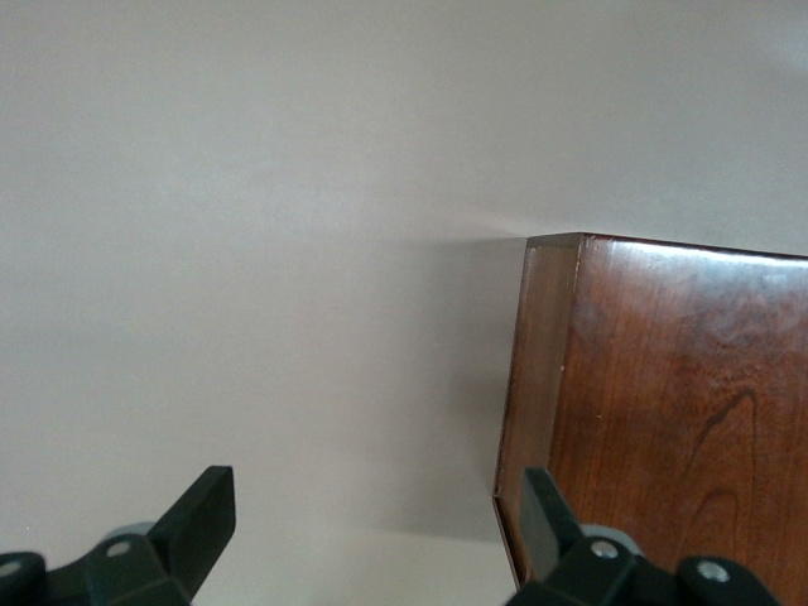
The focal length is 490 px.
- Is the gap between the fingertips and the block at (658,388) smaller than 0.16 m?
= No.
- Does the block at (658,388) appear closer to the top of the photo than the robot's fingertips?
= Yes.
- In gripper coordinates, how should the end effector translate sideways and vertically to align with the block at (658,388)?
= Right by 0.220 m and down by 0.026 m.
